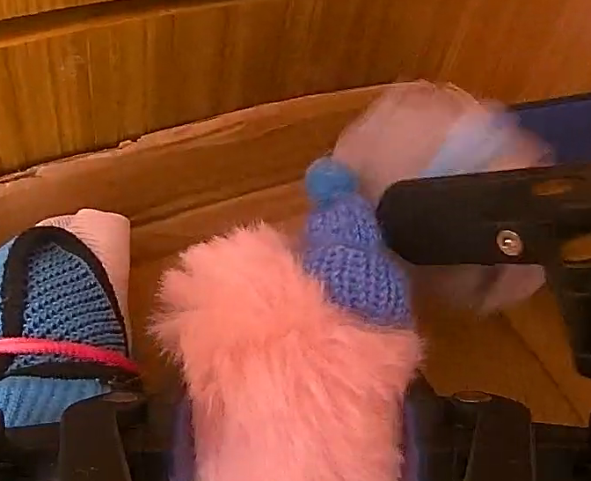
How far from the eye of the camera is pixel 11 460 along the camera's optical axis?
88 mm

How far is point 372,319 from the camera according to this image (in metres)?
0.140

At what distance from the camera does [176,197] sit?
207 mm

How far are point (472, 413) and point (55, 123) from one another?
13.4 centimetres

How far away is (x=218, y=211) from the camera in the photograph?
0.216m

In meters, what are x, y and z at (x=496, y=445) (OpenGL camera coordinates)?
(0.028, -0.029, -0.085)

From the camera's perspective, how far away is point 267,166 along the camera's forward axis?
21.4cm

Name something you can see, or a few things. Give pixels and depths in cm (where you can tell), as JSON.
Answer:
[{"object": "small blue knitted hat", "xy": [350, 244]}, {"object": "cardboard box", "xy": [172, 165], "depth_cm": 19.6}]

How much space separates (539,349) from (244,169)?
0.425 feet

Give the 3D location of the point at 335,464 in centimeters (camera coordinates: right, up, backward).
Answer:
(0.8, -4.6, -12.8)

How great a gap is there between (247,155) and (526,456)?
5.68 inches

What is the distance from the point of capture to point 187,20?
167 mm

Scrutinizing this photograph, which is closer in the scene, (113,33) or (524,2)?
(113,33)

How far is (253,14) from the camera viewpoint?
17.6cm

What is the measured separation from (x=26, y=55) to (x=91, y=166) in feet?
0.137

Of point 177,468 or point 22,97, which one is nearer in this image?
point 177,468

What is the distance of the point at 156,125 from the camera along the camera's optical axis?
0.630 ft

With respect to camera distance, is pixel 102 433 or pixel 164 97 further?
pixel 164 97
